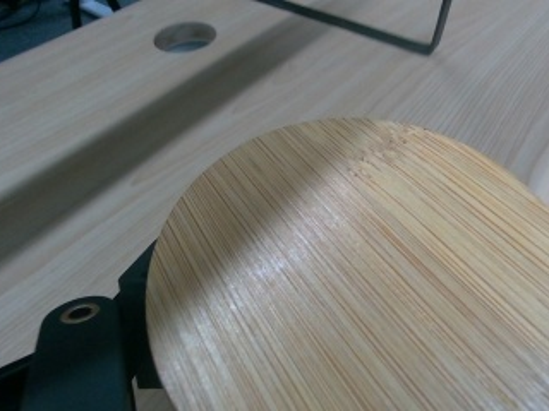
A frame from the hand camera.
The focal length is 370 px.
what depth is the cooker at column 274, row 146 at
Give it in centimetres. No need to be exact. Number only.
Not in this picture

